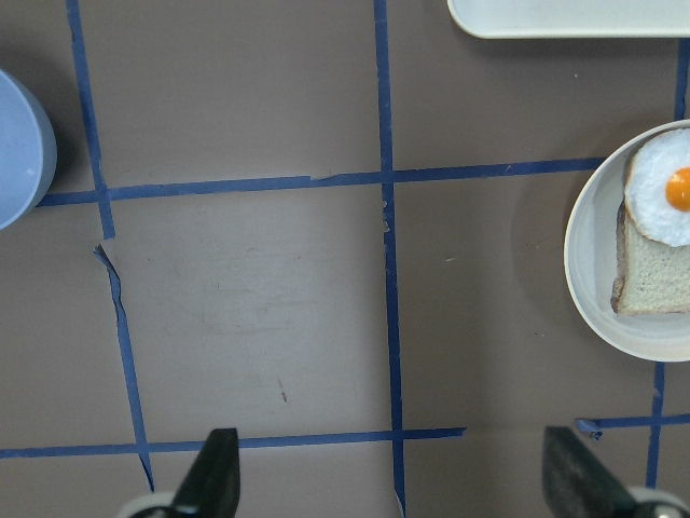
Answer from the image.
What lateral direction should the gripper take to retreat from the bread? Answer: Left.
Does the plate @ (650, 337) need to be pushed right or left to be horizontally centred in the photo? Answer: Left.
Would the fried egg remain out of reach after the fingertips travel 20 cm straight toward it? (yes/no) Answer: Yes.
To move away from the bread, should the gripper go up or down in the image? Answer: Down.
In this photo, which way must the fried egg travel vertically to reach the plate @ (650, 337): up or down? Answer: Down.
gripper goes 50 cm forward, fingertips short of the bread? (yes/no) Answer: No.
